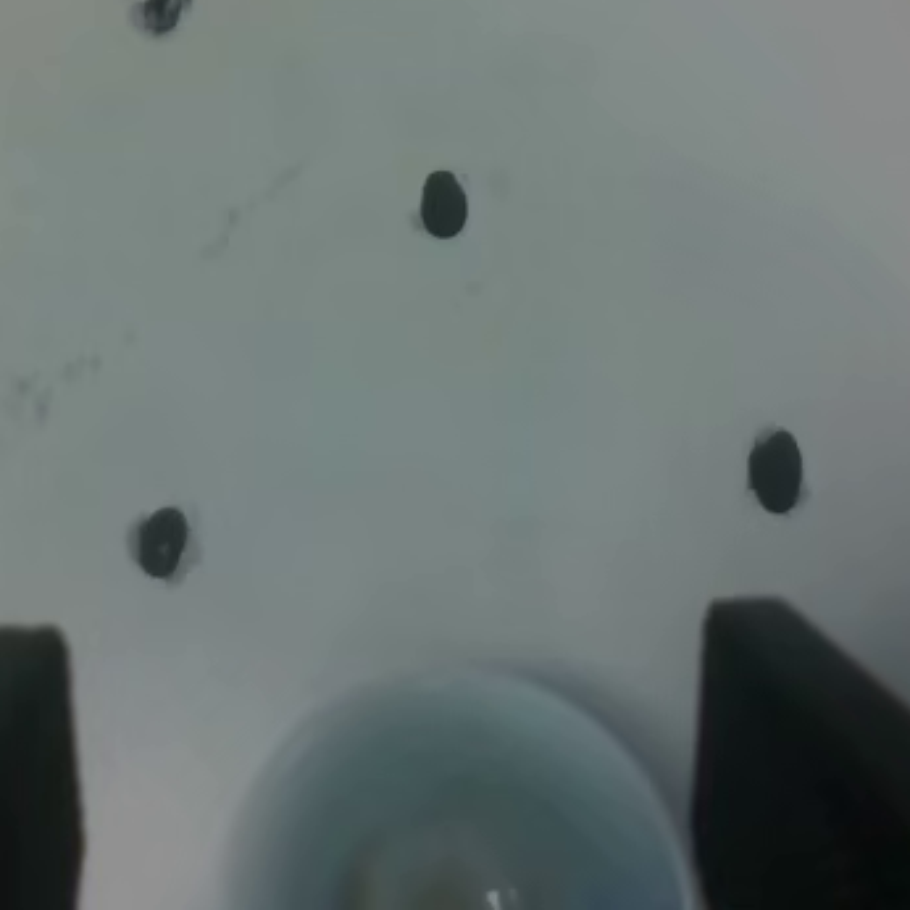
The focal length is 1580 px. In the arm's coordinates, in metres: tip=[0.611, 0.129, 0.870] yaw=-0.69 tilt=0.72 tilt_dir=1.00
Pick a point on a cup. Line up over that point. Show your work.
Cup: pixel (458, 806)
Spot straight below the gripper: (423, 750)
Offset right in the picture ≈ 0.004 m
Offset up in the picture ≈ -0.007 m
Picture right, in the arm's axes = (cos(yaw), sin(yaw)) = (cos(-0.69), sin(-0.69)) = (0.771, -0.637)
Picture up, in the arm's axes = (-sin(yaw), cos(yaw)) = (0.637, 0.771)
Move = offset right × picture right + offset up × picture up = 0.004 × (0.771, -0.637) + (-0.007) × (0.637, 0.771) = (-0.001, -0.008) m
New position = tip + move = (0.611, 0.129) + (-0.001, -0.008) = (0.610, 0.121) m
Length of the move = √((-0.001)² + (-0.008)²) = 0.008 m
Lined up before the move (within 0.02 m)? 0.008 < 0.02, so yes
